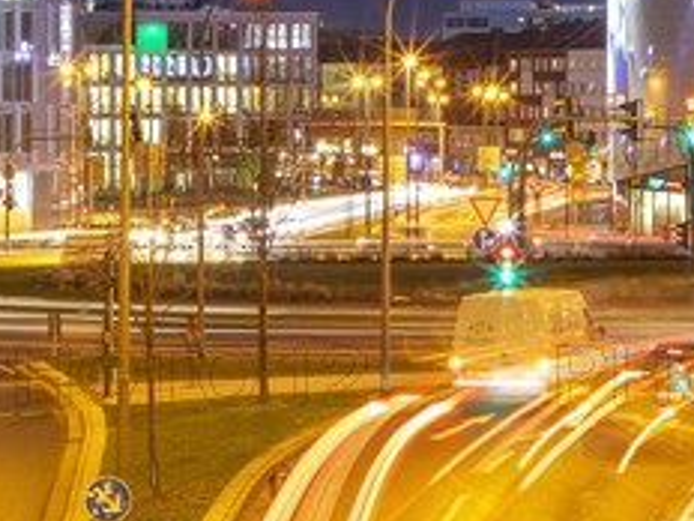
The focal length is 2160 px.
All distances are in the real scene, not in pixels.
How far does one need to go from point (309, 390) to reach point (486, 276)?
24.8 meters

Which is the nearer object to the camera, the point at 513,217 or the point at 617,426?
the point at 617,426

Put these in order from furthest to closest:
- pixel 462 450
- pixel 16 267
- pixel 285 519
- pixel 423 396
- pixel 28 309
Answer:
pixel 16 267 → pixel 28 309 → pixel 423 396 → pixel 462 450 → pixel 285 519

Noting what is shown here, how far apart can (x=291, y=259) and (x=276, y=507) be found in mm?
46308

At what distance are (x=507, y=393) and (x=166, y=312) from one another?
1974 centimetres

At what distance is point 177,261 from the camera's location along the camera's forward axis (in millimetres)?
71524

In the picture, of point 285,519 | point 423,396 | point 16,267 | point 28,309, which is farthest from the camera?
point 16,267

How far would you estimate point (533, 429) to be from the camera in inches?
1429

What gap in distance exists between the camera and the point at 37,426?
1477 inches

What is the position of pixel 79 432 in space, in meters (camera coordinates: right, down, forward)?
(-4.50, 2.89, 36.18)

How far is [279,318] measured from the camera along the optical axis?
59018 mm

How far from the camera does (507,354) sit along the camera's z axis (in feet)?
140

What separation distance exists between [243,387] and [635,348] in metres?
12.0

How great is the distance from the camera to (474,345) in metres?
43.2

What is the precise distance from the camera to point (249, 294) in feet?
209

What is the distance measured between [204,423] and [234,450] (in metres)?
3.63

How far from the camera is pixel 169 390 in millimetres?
42444

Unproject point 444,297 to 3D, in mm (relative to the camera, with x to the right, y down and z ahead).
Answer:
(2867, 1104, 64099)

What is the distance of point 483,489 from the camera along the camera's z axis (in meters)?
29.9

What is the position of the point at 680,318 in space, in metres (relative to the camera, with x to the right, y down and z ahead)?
(9.30, 1.63, 60.86)

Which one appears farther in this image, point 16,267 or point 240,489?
point 16,267

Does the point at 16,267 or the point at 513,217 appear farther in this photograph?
the point at 16,267

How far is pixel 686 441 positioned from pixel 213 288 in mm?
31503
